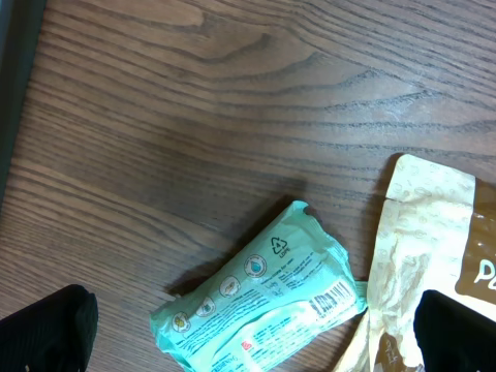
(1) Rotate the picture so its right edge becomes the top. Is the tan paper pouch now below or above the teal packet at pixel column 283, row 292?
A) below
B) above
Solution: B) above
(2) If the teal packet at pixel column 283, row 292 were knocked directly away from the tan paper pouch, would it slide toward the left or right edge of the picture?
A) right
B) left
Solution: B) left
